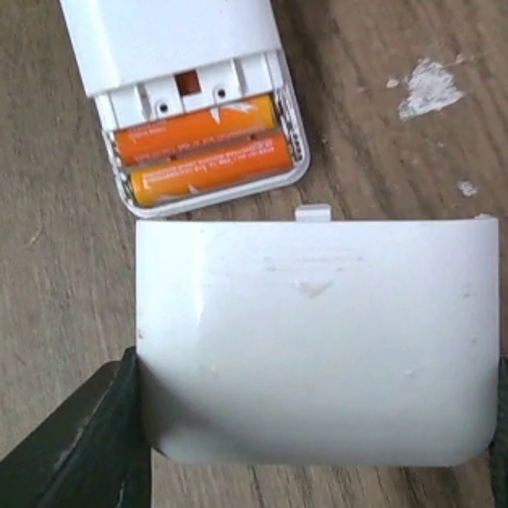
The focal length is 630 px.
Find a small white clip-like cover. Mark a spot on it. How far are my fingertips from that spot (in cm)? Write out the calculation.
Where the fingertips would meet: at (348, 400), depth ≈ 9.5 cm
Small white clip-like cover: at (311, 338), depth ≈ 8.7 cm
Ahead = object depth − fingertip depth = 8.7 − 9.5 = -0.8 cm
Right of the fingertips ≈ -0.5 cm
Down from the fingertips ≈ -1.2 cm
Straight-line distance = √(ahead² + right² + down²) = √((-0.8)² + (-0.5)² + (-1.2)²) = 1.5 cm
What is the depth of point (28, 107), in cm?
19.4
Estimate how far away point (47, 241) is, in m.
0.182
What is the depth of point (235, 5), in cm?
16.3
